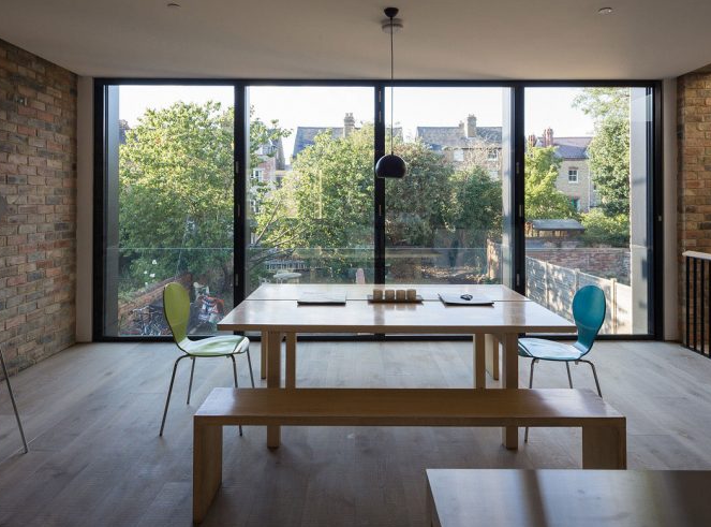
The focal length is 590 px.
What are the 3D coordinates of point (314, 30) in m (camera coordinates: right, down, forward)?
(-0.29, -1.66, 4.15)

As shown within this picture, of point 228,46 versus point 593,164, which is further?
point 593,164

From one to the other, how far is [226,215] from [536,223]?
121 inches

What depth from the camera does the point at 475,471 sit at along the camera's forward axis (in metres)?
1.23

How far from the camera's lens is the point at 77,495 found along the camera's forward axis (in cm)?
271

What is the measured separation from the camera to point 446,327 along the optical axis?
2.93m

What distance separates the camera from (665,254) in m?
5.68

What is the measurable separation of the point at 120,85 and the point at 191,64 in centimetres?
103

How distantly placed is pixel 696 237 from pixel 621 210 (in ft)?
2.35

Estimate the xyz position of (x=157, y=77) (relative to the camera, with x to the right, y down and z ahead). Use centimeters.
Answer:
(-189, -178, 563)

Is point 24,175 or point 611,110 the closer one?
point 24,175

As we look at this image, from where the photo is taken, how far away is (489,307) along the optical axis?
3.52 m

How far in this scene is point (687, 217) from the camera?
18.1 ft

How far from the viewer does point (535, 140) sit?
5777 mm

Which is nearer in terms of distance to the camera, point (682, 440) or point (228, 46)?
point (682, 440)

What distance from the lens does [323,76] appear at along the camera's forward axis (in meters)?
5.52

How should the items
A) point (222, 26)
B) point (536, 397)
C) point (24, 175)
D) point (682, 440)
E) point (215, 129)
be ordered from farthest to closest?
point (215, 129), point (24, 175), point (222, 26), point (682, 440), point (536, 397)

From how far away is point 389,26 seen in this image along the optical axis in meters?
4.00

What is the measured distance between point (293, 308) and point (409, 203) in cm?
266

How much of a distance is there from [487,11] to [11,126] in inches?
145

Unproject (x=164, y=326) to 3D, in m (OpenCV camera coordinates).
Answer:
(-1.89, 0.62, 5.87)

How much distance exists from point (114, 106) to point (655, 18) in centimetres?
476

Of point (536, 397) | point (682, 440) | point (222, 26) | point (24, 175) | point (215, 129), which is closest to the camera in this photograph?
point (536, 397)
